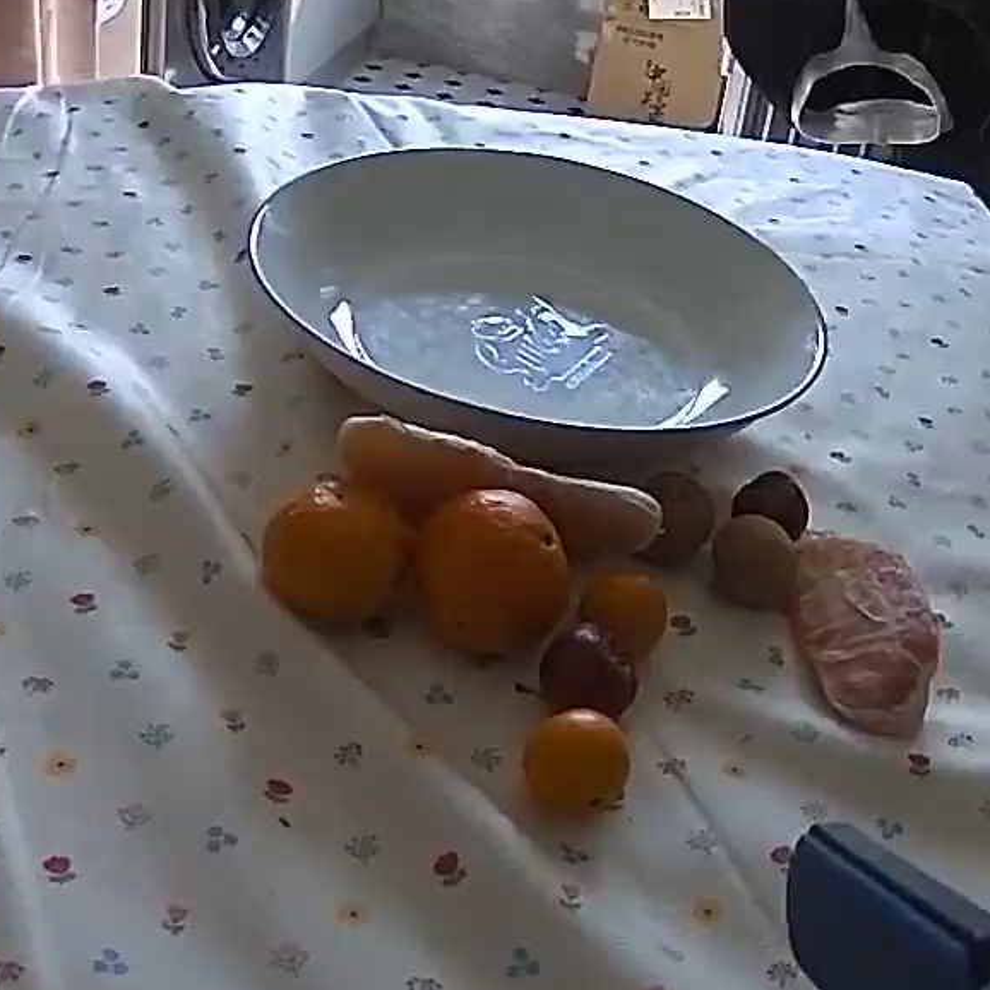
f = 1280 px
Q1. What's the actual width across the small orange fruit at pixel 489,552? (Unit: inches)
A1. 1.5 in

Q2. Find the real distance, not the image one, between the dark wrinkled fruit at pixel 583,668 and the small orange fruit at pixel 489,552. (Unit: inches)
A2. 1.5 in

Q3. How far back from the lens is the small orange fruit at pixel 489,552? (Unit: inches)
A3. 12.8 in

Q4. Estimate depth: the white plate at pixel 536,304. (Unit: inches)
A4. 19.2 in

